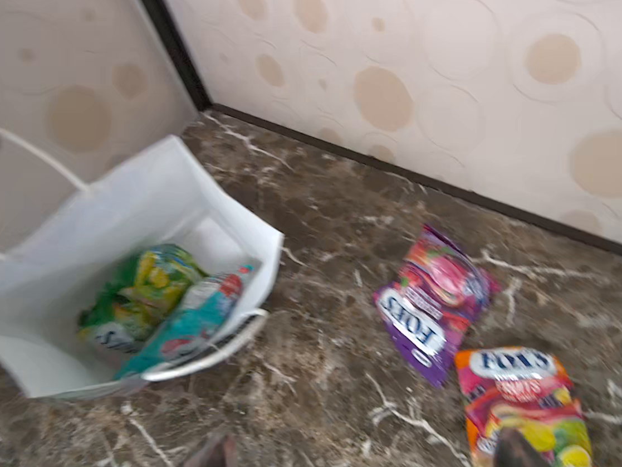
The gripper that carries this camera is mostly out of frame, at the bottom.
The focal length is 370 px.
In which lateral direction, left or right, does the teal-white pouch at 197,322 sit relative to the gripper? Left
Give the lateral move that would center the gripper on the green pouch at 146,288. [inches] 9.2 in left
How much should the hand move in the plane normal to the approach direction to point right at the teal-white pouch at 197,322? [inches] 6.4 in left and 5.8 in down
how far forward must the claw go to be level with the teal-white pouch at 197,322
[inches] ~9.1 in
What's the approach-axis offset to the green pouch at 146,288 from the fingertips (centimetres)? ~27.5 cm
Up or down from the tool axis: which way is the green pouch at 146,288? Down
